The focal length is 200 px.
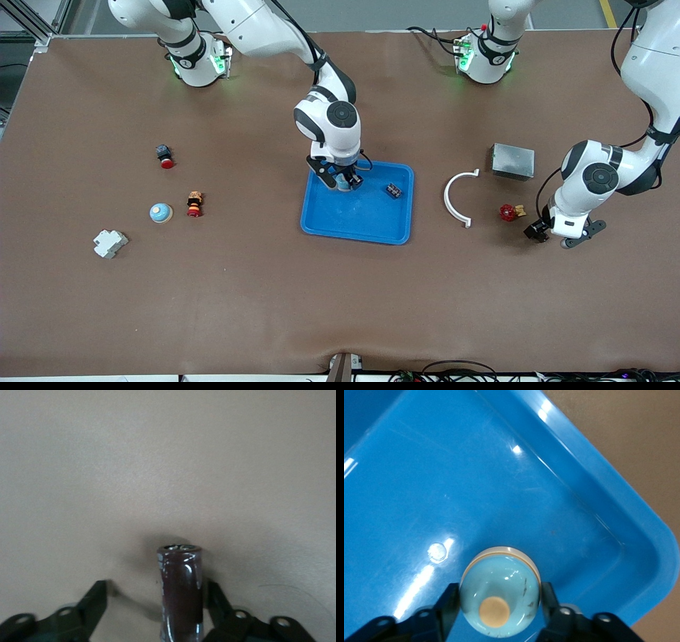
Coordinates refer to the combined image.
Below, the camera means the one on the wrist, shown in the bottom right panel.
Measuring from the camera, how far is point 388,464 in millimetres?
165

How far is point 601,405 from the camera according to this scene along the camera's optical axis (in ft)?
0.52

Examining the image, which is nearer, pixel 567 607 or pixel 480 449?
pixel 567 607

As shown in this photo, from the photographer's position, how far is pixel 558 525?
16.4 centimetres

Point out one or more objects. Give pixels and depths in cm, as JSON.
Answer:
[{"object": "light-blue bell", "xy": [500, 592], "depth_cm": 13.0}]

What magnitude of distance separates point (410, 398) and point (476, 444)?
0.07 meters

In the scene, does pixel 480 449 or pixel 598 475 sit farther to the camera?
pixel 480 449

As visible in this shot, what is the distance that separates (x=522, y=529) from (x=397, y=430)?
129 millimetres

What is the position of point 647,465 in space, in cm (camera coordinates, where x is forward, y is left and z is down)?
(15.9, -10.7, -4.1)

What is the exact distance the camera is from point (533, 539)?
0.17 meters

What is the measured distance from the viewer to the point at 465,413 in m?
0.16

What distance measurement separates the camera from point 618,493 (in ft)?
0.43

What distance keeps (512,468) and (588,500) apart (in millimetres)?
63

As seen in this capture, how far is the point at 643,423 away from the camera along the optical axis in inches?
6.16

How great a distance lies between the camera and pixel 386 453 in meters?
0.16

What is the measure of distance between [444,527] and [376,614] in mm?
100

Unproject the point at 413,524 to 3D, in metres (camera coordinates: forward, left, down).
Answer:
(0.168, 0.083, 0.006)

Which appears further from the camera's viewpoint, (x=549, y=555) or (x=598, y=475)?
(x=549, y=555)
